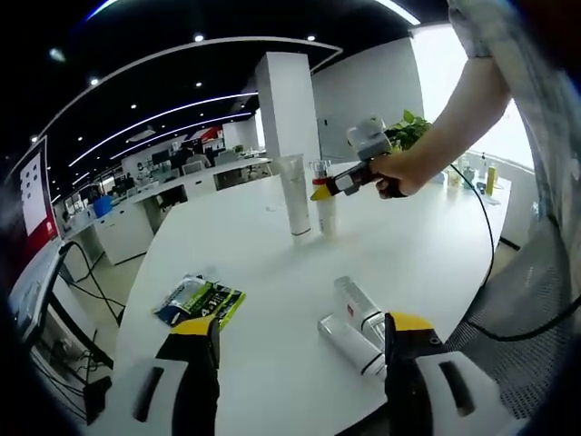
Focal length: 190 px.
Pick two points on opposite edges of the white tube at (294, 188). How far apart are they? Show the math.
Actual size ~ 15.3 cm
Endpoints: (287, 156), (305, 232)
Size in the image = sqrt((305 - 287)**2 + (232 - 156)**2) = 78 px
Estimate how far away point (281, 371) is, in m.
0.17
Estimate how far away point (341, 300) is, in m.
0.26
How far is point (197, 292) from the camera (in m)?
0.29
